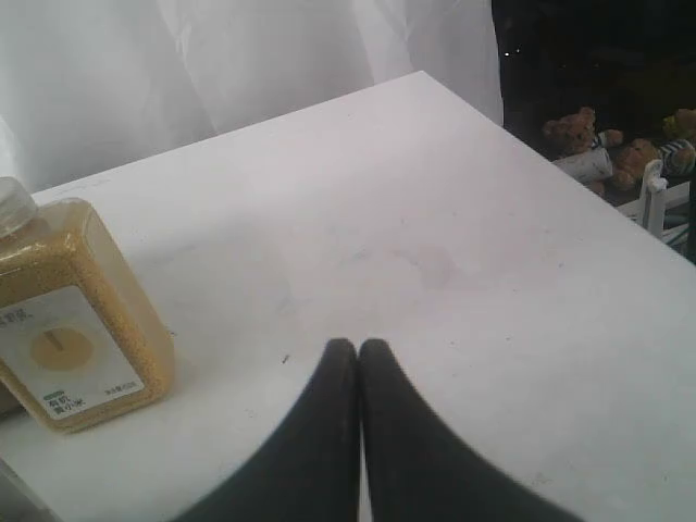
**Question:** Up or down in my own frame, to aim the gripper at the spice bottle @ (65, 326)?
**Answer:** Shift down.

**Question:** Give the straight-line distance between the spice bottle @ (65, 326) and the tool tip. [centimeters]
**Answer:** That's about 24.0 cm.

